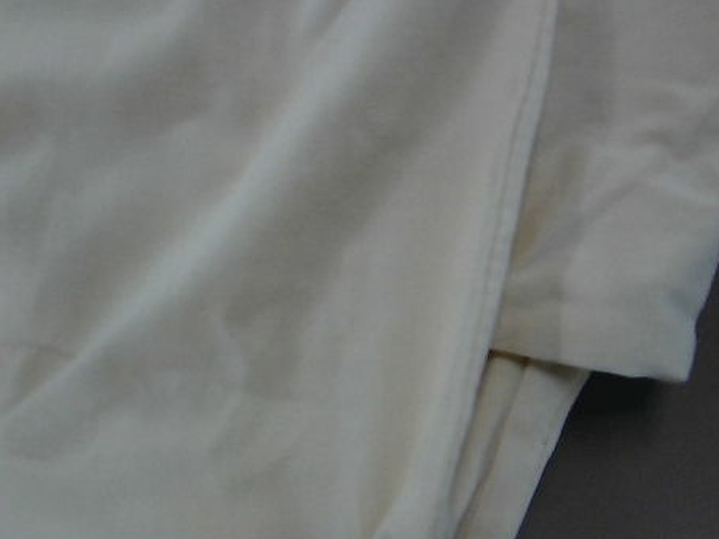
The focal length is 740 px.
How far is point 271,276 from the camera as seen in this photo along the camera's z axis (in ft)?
0.589

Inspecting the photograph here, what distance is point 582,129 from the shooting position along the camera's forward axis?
166 mm

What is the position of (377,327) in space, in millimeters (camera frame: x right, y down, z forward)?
(4, 14, 173)

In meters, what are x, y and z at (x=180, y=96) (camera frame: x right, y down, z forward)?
(-0.047, -0.046, 0.192)

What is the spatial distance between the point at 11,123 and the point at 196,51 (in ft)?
0.197

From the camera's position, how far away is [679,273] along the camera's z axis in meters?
0.157

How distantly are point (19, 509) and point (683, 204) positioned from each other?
180 mm

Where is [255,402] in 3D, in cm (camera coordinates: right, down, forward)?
(-2.6, 3.3, 18.2)

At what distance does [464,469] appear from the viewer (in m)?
0.163

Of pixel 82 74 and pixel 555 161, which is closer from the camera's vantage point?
pixel 555 161

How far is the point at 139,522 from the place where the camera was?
0.184 m

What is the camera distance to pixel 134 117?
0.195m

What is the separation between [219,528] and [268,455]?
2.1 centimetres

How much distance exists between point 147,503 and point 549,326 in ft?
0.353

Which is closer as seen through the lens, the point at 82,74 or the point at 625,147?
the point at 625,147

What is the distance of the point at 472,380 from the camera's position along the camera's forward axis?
0.161 meters

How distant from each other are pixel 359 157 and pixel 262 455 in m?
0.076

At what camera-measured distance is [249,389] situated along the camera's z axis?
0.600 ft

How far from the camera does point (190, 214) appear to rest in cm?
19.0

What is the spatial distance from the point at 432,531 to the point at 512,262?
60 mm

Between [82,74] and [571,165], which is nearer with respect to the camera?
[571,165]
